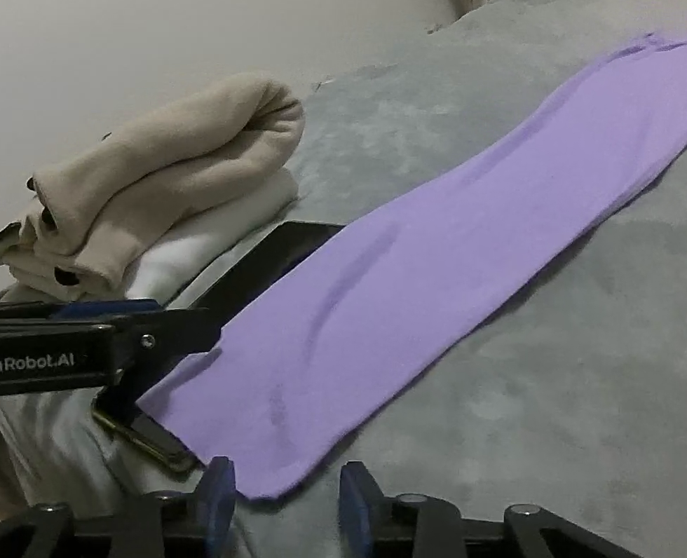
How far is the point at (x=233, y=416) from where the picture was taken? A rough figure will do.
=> The point at (x=233, y=416) lies at roughly 202 mm from the camera.
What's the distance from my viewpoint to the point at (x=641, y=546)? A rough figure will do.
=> The z-distance from the camera to the point at (x=641, y=546) is 112 mm.
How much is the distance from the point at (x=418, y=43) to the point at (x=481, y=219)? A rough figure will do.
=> Straight-line distance, the point at (x=418, y=43) to the point at (x=481, y=219): 680 mm.
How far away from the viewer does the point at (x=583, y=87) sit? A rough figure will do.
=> The distance between the lens and the point at (x=583, y=87) is 448 mm.
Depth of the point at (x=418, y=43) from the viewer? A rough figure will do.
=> Seen from the camera, the point at (x=418, y=43) lies at a depth of 843 mm.
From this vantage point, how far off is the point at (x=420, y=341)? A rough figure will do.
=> As far as I can tell, the point at (x=420, y=341) is 208 mm from the camera.
